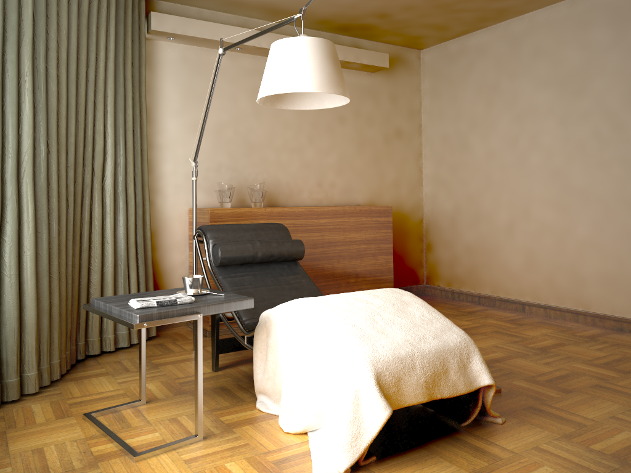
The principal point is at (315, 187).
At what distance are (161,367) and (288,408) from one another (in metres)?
1.17

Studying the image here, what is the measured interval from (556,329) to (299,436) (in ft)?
8.24

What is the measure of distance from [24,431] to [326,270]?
2.47m

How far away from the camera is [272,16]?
177 inches

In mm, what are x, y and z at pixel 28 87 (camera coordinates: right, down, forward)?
(-1412, -494, 2679)

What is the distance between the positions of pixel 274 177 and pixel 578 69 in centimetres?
252

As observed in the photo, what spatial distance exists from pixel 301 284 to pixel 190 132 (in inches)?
66.5

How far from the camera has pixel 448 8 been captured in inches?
171

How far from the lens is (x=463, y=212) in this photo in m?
5.06

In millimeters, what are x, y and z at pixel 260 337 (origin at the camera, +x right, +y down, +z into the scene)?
(-253, 690, 2498)

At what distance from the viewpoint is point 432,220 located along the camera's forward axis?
5.40m

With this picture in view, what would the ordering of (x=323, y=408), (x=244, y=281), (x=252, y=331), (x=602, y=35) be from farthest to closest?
(x=602, y=35), (x=244, y=281), (x=252, y=331), (x=323, y=408)

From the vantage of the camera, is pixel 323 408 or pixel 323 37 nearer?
pixel 323 408

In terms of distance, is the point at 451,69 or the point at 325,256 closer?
the point at 325,256

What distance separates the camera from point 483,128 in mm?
4875

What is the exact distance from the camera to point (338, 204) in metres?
4.95

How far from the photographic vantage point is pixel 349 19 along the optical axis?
459 cm

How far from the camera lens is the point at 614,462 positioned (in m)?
1.90

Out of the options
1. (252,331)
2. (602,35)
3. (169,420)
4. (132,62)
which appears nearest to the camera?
(169,420)

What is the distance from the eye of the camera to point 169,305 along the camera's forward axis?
2173 mm

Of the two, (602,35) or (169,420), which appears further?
(602,35)

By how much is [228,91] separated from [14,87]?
1972 mm

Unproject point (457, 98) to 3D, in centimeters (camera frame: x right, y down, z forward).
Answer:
(134, -84, 514)
